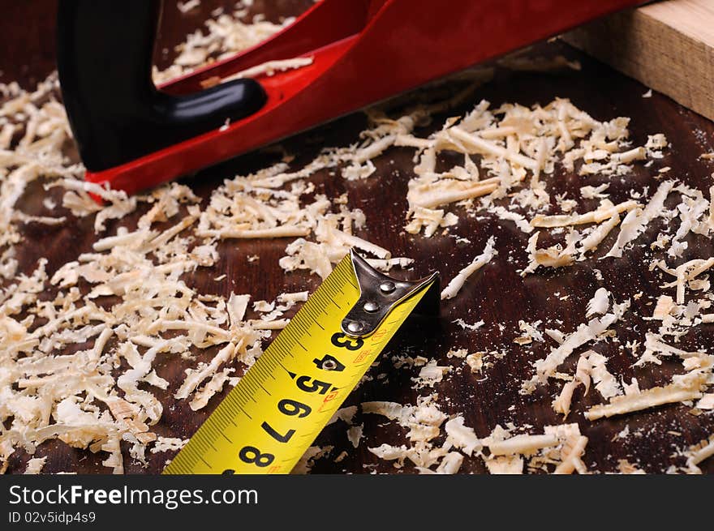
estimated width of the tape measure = 0.9 inches.
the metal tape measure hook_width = 0.8 inches.
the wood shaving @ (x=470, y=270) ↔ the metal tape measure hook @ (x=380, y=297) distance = 1.4 inches.
